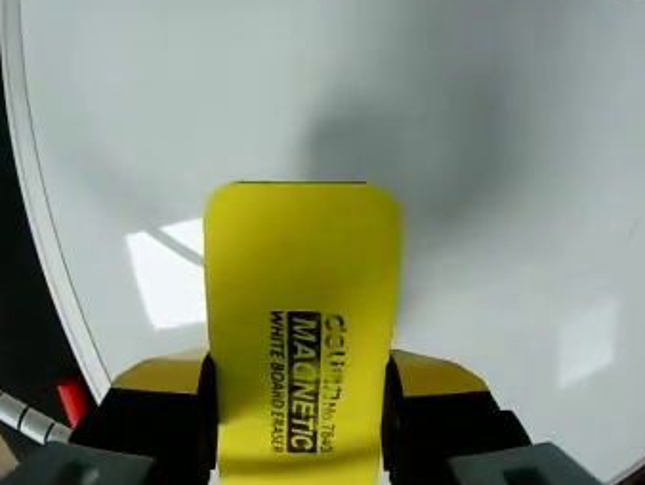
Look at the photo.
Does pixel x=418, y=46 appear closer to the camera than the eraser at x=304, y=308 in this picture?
No
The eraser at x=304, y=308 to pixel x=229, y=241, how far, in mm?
23 mm
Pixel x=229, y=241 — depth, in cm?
9.1 cm
